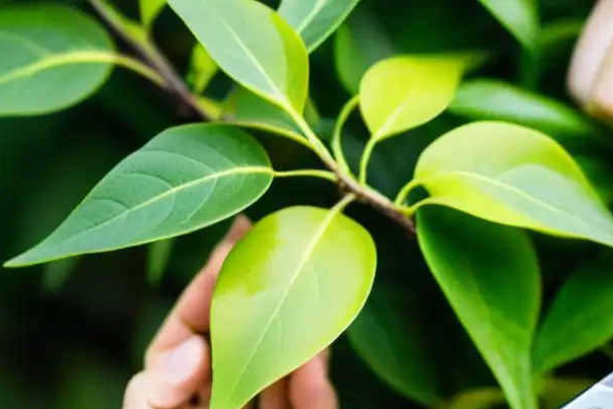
How much does the light green leaf at (163, 192) measure along its longest side? Tell me briefly.

Probably 3.0 inches.

Say the depth of the light green leaf at (163, 192). Tell me briefly.

Somewhere near 16.2 inches.

